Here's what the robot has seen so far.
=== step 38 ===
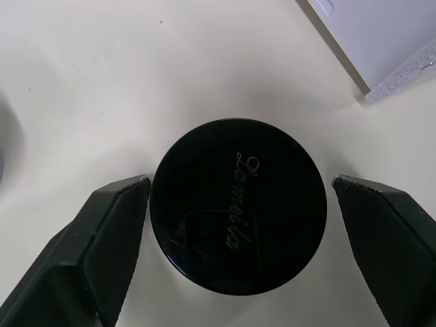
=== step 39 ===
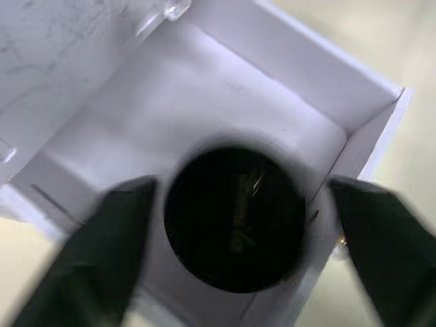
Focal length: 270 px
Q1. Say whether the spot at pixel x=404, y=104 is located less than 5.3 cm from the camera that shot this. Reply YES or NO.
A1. NO.

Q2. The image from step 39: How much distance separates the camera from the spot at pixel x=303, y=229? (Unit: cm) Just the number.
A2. 8.4

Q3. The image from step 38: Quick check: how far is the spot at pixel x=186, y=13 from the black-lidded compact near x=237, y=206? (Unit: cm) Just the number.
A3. 10.6

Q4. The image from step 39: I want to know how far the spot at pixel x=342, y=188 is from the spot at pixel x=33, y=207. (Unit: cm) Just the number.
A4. 10.2

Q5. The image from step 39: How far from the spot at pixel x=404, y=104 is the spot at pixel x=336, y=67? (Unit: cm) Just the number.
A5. 3.5

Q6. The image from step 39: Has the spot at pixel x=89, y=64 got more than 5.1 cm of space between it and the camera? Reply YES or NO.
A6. YES.

